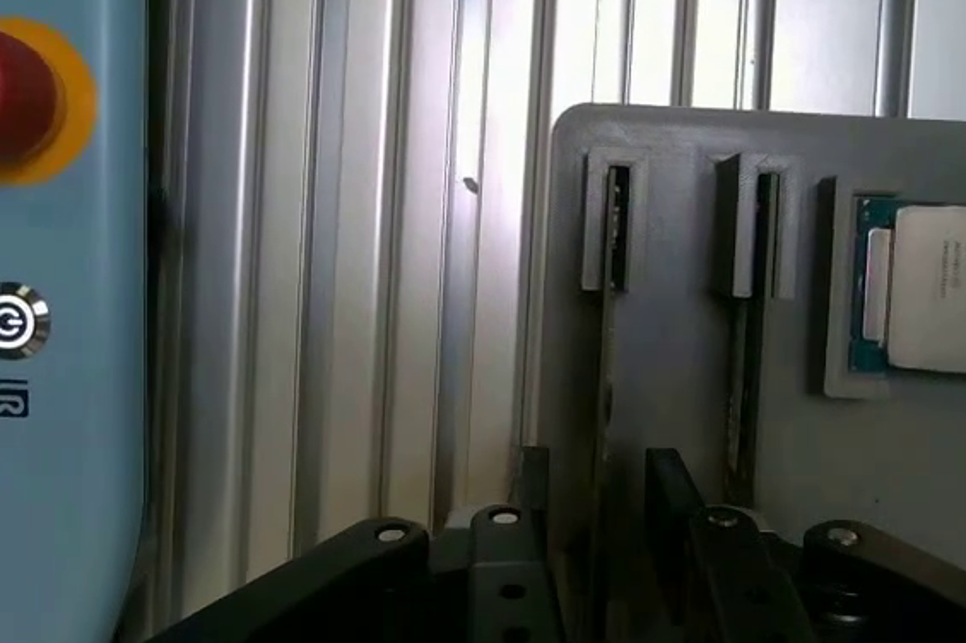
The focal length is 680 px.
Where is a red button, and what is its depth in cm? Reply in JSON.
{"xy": [28, 93], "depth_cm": 13.8}
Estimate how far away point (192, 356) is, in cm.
19.3
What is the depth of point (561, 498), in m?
0.187
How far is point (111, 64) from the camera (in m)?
0.151
